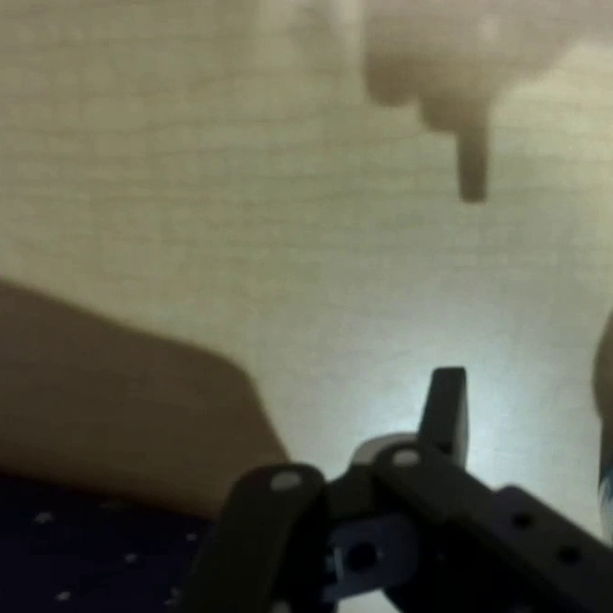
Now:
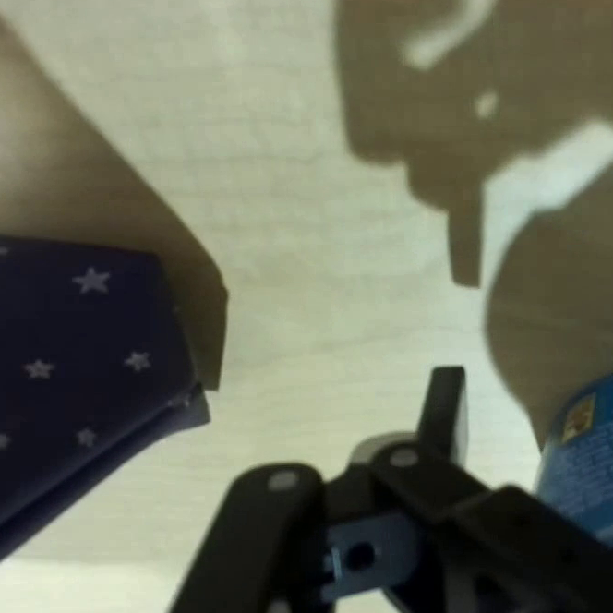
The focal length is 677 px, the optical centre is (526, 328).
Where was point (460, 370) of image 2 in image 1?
on the gripper
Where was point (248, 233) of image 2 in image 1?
hidden
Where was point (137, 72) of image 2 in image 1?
[327, 426]
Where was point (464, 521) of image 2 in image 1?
on the gripper
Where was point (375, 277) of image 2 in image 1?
hidden
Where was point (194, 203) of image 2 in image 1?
hidden
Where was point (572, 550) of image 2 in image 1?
on the gripper
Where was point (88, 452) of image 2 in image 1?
out of view
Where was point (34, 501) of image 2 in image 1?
out of view
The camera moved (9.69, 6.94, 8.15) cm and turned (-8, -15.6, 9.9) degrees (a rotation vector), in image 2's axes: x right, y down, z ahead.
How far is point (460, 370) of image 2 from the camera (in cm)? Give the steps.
In image 1: it moves with the camera, so can't triangulate
Depth ≈ 15.2 cm
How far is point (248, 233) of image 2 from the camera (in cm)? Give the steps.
In image 1: hidden, so can't triangulate
Depth ≈ 18.6 cm
